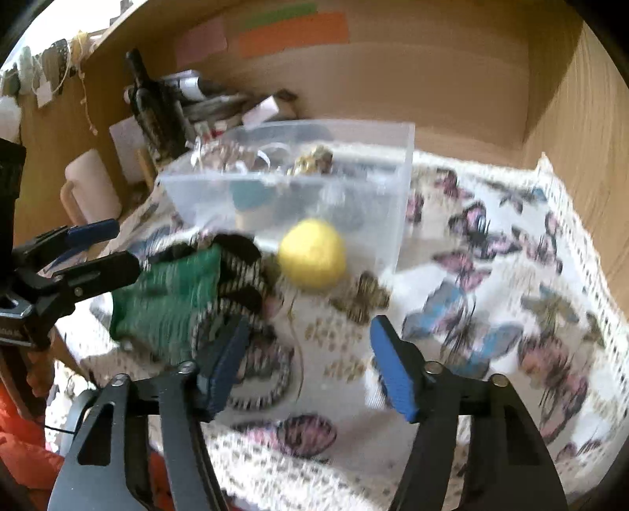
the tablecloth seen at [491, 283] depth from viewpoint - 6 inches
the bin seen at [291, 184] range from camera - 7 inches
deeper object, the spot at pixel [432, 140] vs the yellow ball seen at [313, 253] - the spot at pixel [432, 140]
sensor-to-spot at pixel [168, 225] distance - 11 inches
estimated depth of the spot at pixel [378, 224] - 6 inches
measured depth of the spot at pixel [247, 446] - 4 inches
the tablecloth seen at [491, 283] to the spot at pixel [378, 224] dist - 4 inches
